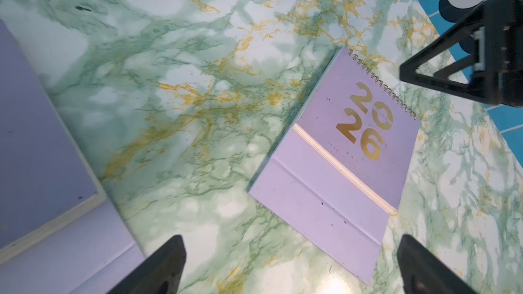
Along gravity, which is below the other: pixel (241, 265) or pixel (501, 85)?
Pixel (241, 265) is lower.
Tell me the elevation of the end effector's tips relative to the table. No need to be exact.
The tips are 105 mm up.
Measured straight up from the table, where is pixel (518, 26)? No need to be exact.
Its height is 161 mm.
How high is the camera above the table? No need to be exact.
The camera is at 202 mm.
